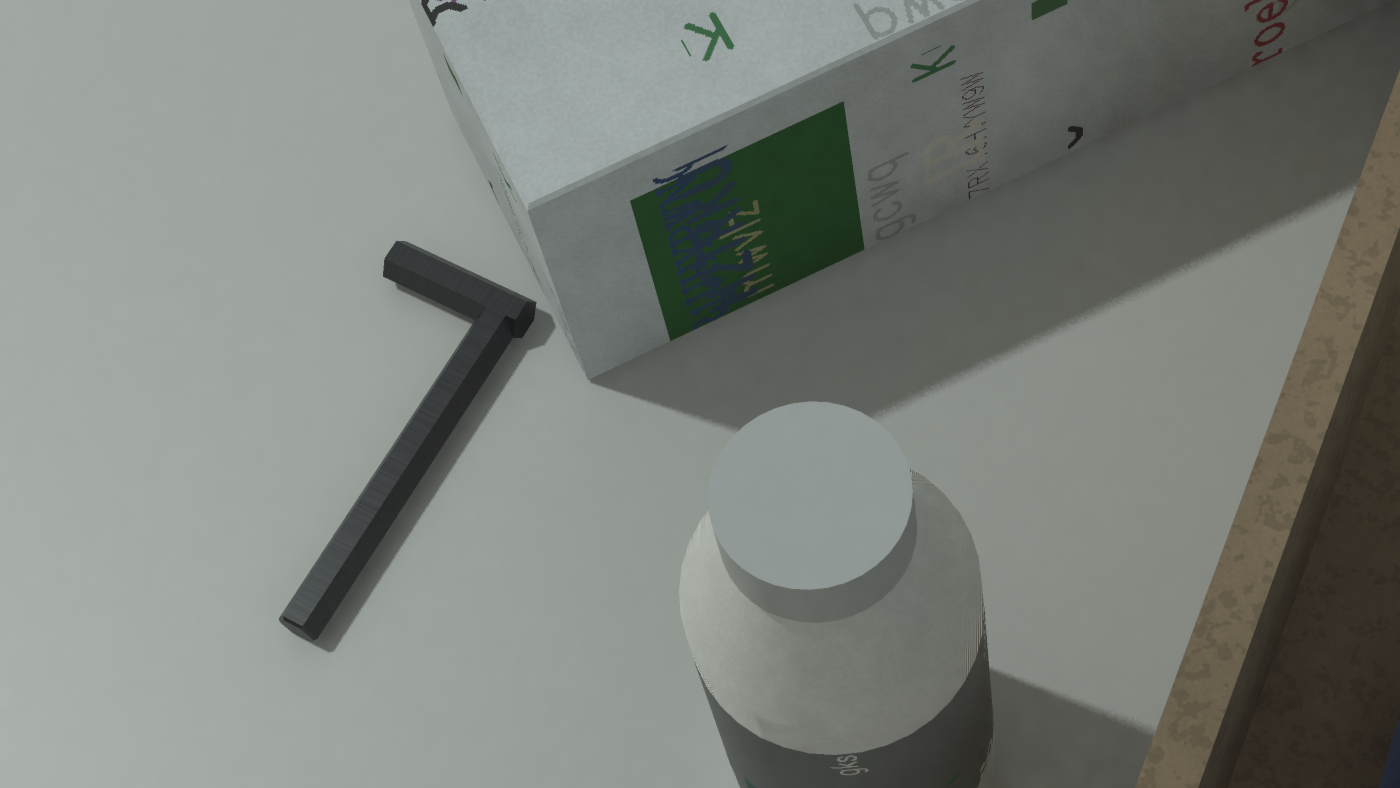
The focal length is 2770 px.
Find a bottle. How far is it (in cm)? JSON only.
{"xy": [837, 611], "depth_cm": 40.5}
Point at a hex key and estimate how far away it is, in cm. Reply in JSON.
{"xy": [422, 429], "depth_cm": 53.9}
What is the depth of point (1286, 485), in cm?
43.9
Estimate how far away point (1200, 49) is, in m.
0.545
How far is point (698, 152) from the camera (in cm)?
49.6
